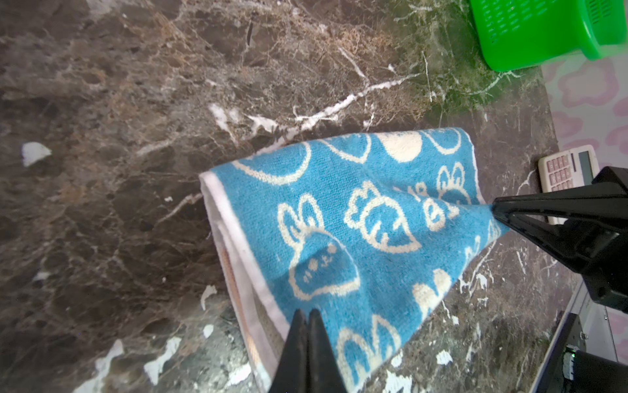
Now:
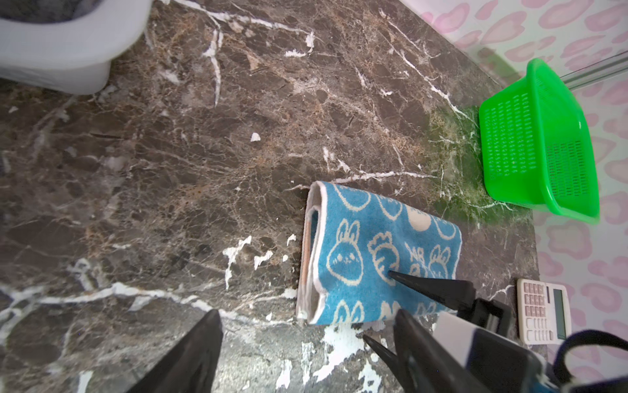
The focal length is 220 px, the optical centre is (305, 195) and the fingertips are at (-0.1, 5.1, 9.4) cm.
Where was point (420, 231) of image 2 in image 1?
[411, 160]
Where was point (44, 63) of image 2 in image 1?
out of view
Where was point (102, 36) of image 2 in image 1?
out of view
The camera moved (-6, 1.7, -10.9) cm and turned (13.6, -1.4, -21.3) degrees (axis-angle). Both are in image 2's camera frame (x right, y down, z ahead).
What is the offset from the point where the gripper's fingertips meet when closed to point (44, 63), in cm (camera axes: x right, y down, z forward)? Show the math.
Match in image 1: out of view, so can't triangulate
Estimated depth ~ 7.5 cm
Right of the camera ~ -8.9 cm
Down from the camera ~ -4.2 cm
From the fingertips = (right, down, depth) - fingertips = (-8.9, -4.2, 7.5) - (-0.1, 5.1, 9.4) = (-8.8, -9.3, -1.9) cm
If I closed now, would that point be between the fingertips? no
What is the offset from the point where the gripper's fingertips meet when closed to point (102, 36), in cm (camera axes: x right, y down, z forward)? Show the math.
Match in image 1: out of view, so can't triangulate
Estimated depth ~ 8.3 cm
Right of the camera ~ -7.7 cm
Down from the camera ~ -5.6 cm
From the fingertips = (right, down, depth) - fingertips = (-7.7, -5.6, 8.3) - (-0.1, 5.1, 9.4) = (-7.6, -10.7, -1.1) cm
If I closed now, would that point be between the fingertips? no
